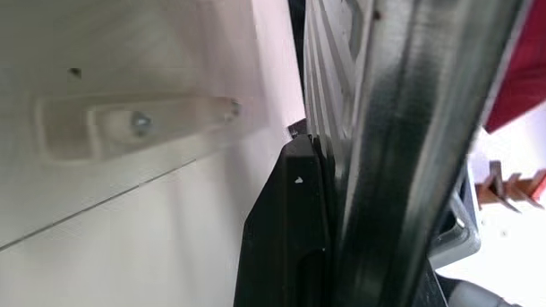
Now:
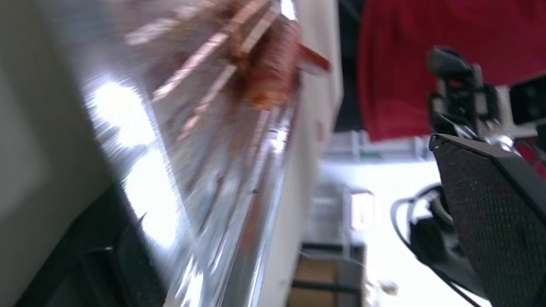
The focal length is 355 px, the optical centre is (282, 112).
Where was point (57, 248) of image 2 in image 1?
on the gripper
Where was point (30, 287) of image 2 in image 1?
on the gripper
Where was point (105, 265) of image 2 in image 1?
on the gripper
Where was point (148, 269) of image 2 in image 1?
on the gripper
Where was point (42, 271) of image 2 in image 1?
on the gripper
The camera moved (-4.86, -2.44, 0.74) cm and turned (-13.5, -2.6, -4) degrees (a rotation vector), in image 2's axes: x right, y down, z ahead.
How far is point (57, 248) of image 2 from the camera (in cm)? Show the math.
Match in image 1: it moves with the camera, so can't triangulate
Estimated depth ≈ 6.0 cm
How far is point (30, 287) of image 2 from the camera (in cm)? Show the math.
Match in image 1: it moves with the camera, so can't triangulate
Estimated depth ≈ 5.5 cm
